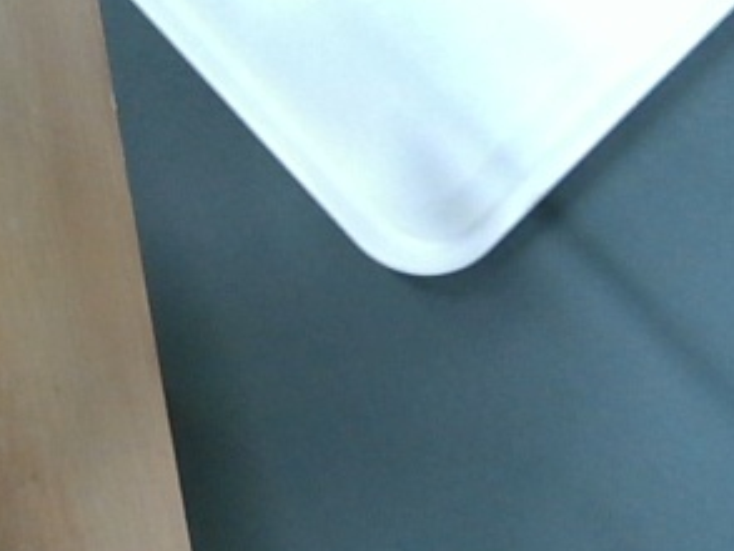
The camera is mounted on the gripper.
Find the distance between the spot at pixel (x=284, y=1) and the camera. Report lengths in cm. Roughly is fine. 35
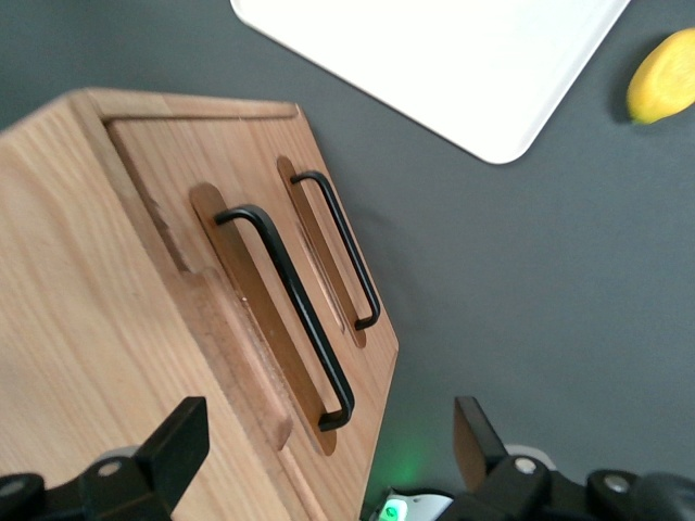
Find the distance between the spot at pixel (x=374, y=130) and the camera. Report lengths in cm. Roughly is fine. 49
